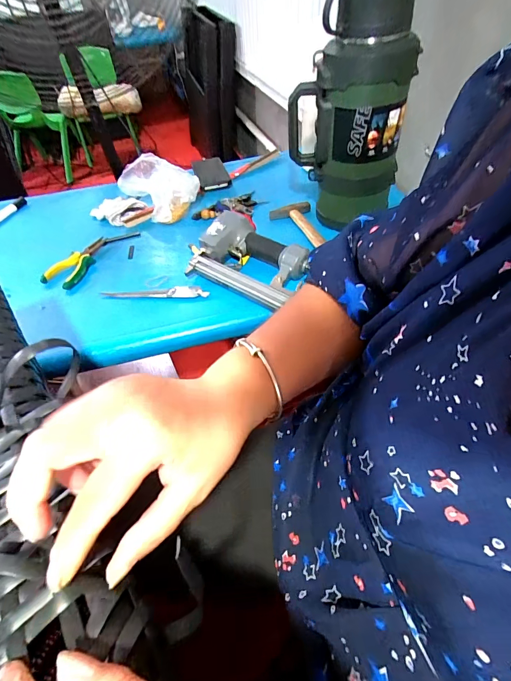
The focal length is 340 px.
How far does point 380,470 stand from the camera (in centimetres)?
21.9

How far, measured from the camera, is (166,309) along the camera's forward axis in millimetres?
589

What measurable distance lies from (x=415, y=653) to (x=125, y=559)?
212mm

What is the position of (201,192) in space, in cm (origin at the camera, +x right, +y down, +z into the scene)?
(-13.6, -37.0, 84.8)

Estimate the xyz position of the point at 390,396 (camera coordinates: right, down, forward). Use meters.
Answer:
(0.092, 0.038, 0.232)

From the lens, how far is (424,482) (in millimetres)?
195

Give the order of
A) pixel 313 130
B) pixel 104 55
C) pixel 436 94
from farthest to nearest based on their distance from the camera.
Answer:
1. pixel 104 55
2. pixel 313 130
3. pixel 436 94

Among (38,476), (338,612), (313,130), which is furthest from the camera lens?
(313,130)

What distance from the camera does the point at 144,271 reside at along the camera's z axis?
0.659 metres

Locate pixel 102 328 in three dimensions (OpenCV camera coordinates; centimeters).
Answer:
(-25.4, -2.0, 56.3)

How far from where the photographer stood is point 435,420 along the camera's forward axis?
0.638 feet

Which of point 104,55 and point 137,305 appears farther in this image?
point 104,55

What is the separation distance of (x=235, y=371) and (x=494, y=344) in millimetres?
156

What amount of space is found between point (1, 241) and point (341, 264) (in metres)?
0.830

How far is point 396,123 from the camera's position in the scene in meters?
0.558

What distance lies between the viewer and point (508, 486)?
165mm

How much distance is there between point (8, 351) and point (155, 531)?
0.214 m

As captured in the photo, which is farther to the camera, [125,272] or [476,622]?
[125,272]

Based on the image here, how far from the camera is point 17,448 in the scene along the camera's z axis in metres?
0.231

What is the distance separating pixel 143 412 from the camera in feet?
0.592

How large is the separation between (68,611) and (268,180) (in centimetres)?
91.1

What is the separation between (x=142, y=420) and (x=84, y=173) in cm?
279.2

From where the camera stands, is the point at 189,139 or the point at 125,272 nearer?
the point at 125,272
